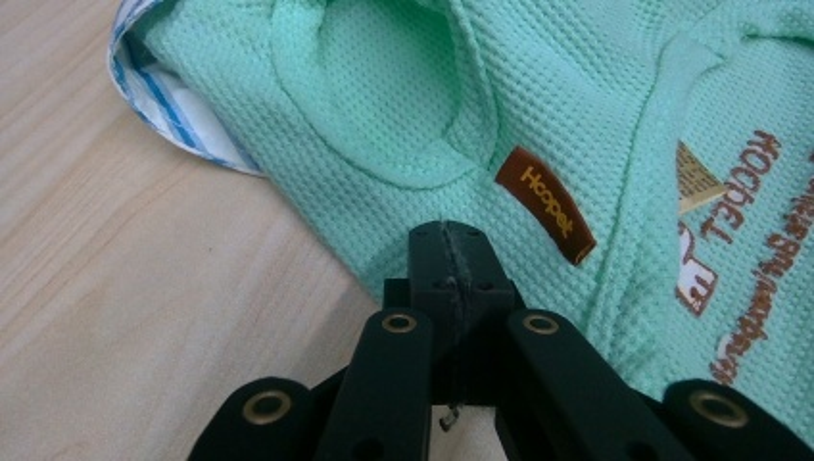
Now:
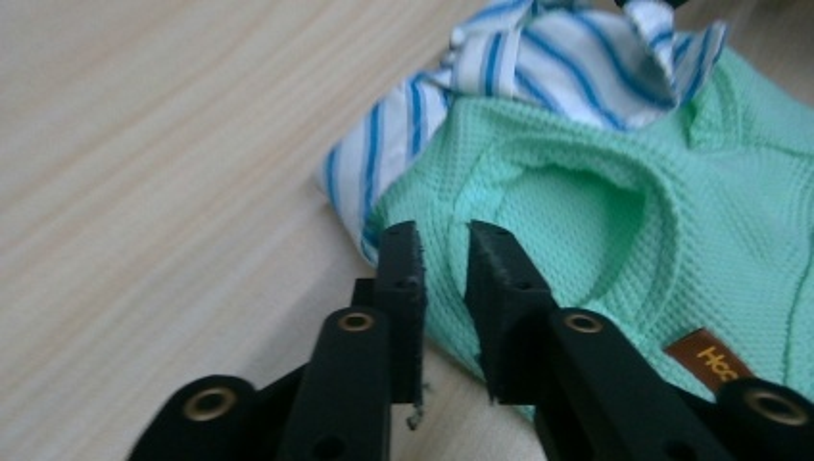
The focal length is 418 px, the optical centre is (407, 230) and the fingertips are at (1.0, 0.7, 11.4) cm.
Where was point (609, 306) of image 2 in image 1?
[451, 142]
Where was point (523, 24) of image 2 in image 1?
out of view
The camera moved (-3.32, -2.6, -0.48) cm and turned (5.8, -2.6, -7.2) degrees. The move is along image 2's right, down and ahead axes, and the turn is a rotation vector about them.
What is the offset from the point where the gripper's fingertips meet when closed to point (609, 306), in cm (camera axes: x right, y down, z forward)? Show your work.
Match in image 1: (451, 142)
Lens distortion: small
Without the rotation = (451, 142) rotated by (-5.8, 2.6, 7.2) degrees = (477, 192)
Disparity in x = 477 − 609 = -132 px
Pixels from centre = 477 − 407 = 70 px
Depth = (focal length × move right − pixels from centre × move ahead) ÷ disparity = (418 × (-3.32) − 70 × (-0.48)) ÷ (-132) = (-1387.76 − (-33.6)) ÷ (-132) = -1354.16 ÷ (-132) = 10.3 cm
Right of the camera = (x − centre x) × depth ÷ focal length = (609 − 407) × 10.3 ÷ 418 = 5.0 cm
Down from the camera = (y − centre y) × depth ÷ focal length = (306 − 230) × 10.3 ÷ 418 = 1.9 cm
Offset = (right, down, depth) − fingertips = (5.0, 1.9, 10.3) − (1.0, 0.7, 11.4) = (4.0, 1.2, -1.1) cm
Would closing now pinch that exact spot? maybe
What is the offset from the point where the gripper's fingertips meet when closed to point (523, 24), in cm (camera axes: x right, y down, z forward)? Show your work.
Match in image 1: out of view, so can't triangulate
Estimated depth ≈ 14.1 cm
Right of the camera = (x − centre x) × depth ÷ focal length = (523 − 407) × 14.1 ÷ 418 = 3.9 cm
Down from the camera = (y − centre y) × depth ÷ focal length = (24 − 230) × 14.1 ÷ 418 = -6.9 cm
Offset = (right, down, depth) − fingertips = (3.9, -6.9, 14.1) − (1.0, 0.7, 11.4) = (2.9, -7.6, 2.7) cm
Would closing now pinch that exact spot? no
